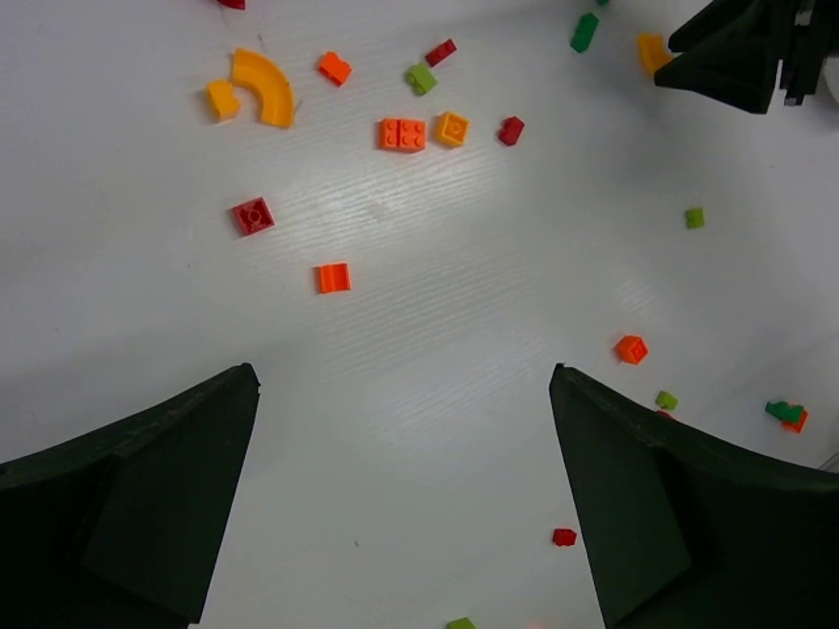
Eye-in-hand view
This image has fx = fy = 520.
Query: If the image is covered over from the bottom upward, is the curved yellow brick at column 254, row 72 hidden before the orange lego at column 333, row 275?
(A) yes
(B) no
Result: B
Query: Would it be wrong to say the curved yellow brick at column 254, row 72 is in the left half of the picture?
(A) yes
(B) no
Result: B
Query: From the camera's view, which way should the gripper move to reach the orange lego at column 333, row 275: left or right?
(A) right
(B) left
Result: B
Query: Would the orange lego at column 333, row 275 survive a crop that discards everything to the left of the gripper?
(A) no
(B) yes
Result: A
